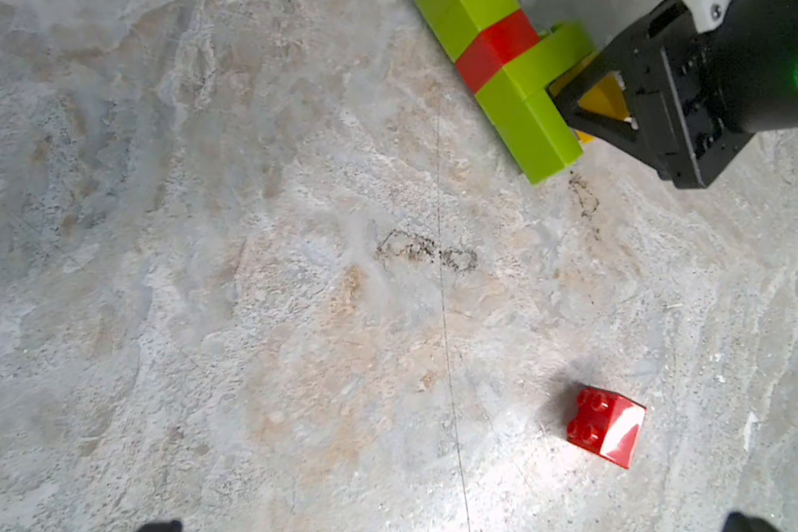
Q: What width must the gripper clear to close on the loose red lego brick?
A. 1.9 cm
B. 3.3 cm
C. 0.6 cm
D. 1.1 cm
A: B
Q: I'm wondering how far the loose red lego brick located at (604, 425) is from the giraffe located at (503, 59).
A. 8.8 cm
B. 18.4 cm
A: B
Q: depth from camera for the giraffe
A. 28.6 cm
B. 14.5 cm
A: A
